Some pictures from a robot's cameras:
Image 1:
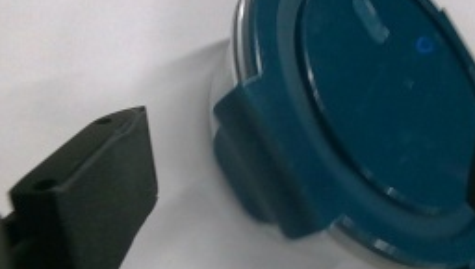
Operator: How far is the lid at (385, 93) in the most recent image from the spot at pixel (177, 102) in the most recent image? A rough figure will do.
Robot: 4 inches.
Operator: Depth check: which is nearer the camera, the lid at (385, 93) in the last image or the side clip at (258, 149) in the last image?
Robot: The side clip.
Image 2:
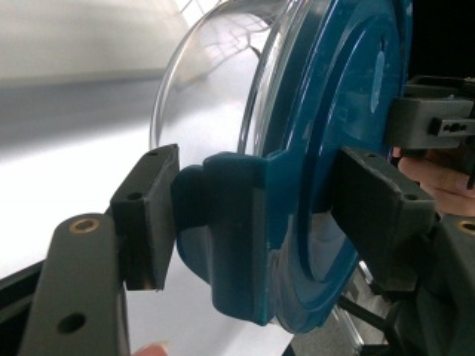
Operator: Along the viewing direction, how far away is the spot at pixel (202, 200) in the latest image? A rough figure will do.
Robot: 4 inches.
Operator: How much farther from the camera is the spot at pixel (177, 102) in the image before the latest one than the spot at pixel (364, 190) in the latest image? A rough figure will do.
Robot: 4 inches.
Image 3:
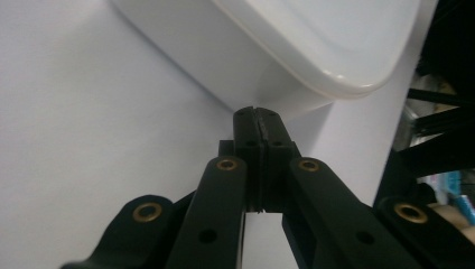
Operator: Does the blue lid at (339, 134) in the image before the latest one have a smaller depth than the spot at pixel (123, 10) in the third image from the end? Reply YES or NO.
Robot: YES.
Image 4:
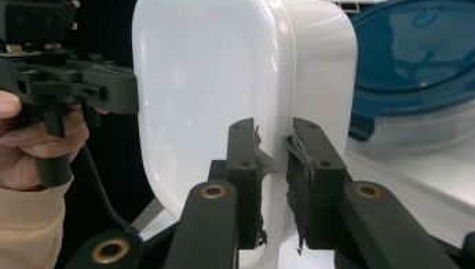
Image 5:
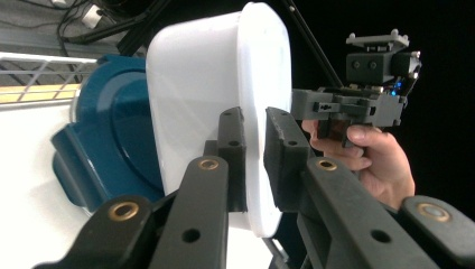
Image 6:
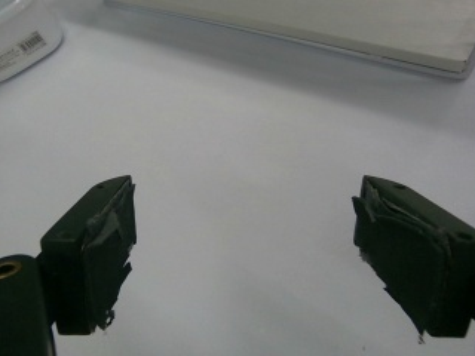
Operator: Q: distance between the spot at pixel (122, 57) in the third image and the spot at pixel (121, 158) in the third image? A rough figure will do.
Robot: 2 inches.
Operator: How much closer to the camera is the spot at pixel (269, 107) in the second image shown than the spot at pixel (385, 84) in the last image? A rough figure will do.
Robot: 6 inches.
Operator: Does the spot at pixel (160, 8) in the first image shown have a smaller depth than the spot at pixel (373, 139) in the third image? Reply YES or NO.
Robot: NO.
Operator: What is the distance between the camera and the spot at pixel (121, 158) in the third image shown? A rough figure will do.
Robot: 4 inches.
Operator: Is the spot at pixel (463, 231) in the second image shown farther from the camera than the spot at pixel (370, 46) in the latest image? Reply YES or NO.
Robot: NO.
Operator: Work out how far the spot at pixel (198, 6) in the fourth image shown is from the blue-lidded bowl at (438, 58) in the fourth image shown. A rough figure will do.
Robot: 7 inches.
